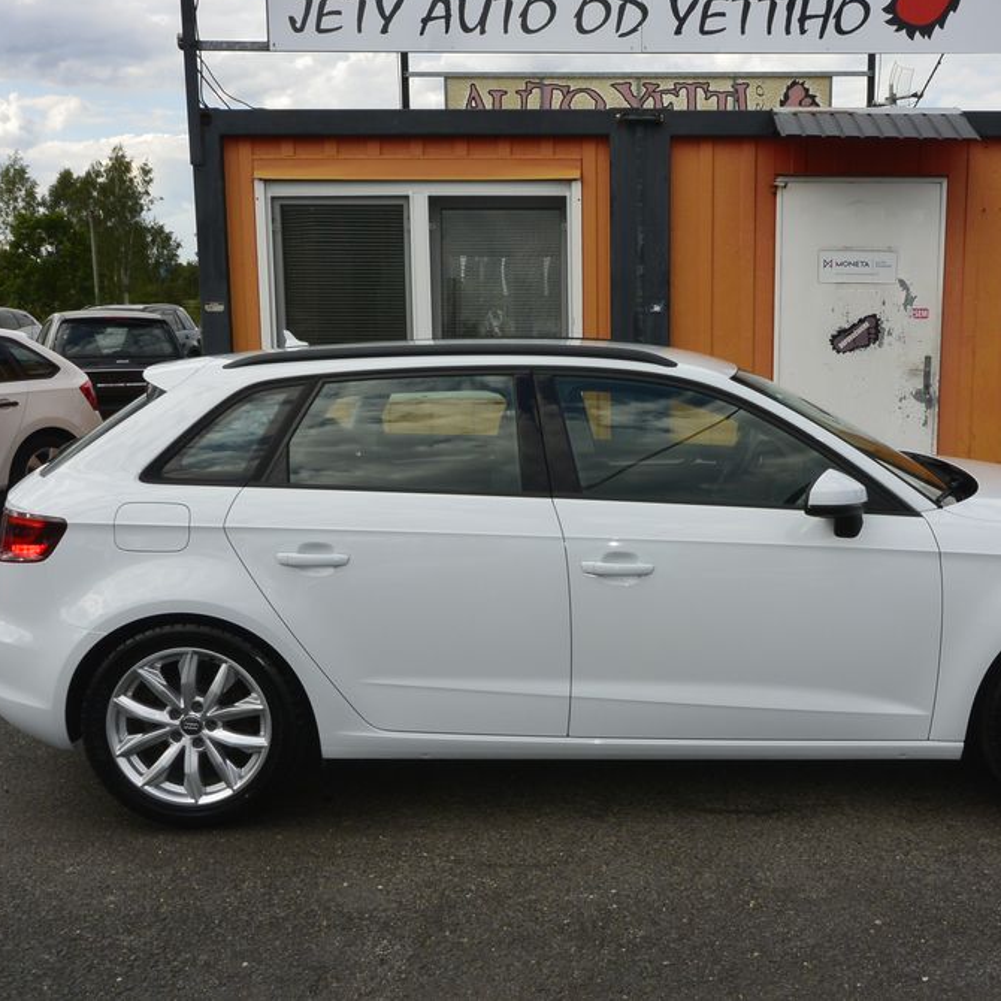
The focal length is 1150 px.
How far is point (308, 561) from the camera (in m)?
3.22
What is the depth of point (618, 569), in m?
3.25
